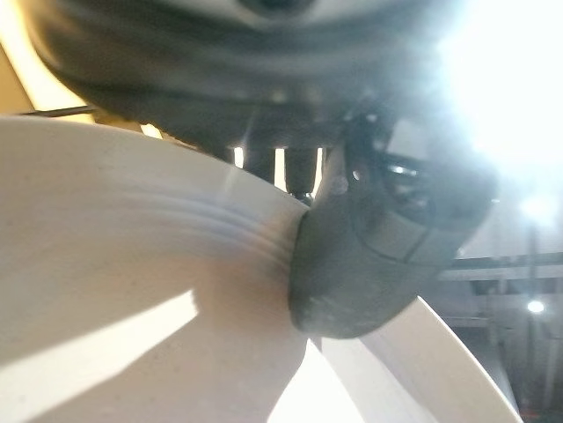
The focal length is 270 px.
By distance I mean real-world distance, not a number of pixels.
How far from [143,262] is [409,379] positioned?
0.089m

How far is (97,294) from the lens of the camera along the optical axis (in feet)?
0.208

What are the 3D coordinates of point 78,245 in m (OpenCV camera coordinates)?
(-0.050, 0.005, 0.063)

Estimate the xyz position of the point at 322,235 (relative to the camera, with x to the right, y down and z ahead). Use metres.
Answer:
(0.007, 0.003, 0.065)

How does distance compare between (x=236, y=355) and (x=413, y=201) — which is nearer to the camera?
(x=413, y=201)

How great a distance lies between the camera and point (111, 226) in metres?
0.067

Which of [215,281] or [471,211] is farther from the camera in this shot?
[215,281]

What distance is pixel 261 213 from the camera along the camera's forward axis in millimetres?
84

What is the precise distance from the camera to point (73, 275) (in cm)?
6.1

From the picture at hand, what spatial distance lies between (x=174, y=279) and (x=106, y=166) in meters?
0.033

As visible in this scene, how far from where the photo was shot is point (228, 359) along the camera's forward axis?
74 mm

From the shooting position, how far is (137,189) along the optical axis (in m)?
0.068

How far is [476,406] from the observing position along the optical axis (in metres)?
0.088

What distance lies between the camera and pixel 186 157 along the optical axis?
0.071 metres

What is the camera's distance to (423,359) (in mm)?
87

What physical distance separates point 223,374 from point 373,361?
0.048m

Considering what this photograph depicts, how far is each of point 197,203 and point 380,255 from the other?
51mm

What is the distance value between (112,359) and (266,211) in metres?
0.053

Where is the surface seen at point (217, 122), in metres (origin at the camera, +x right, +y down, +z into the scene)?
(-0.018, -0.024, 0.064)

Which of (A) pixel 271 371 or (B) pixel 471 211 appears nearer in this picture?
(B) pixel 471 211
